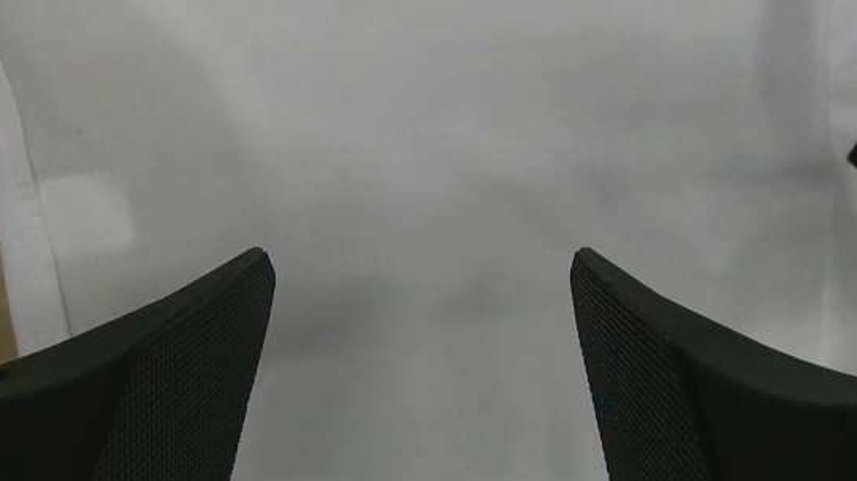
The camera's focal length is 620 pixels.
<question>How far ahead of the fingertips is the cloth at column 420, row 48, measured along the gripper's pointing direction? Answer in a sentence.</question>
<answer>To be level with the cloth at column 420, row 48, the gripper must still advance 10.3 centimetres.</answer>
<question>Verify: TCP axis passes within 3 centimetres of the cloth at column 420, row 48.</question>
<answer>yes</answer>
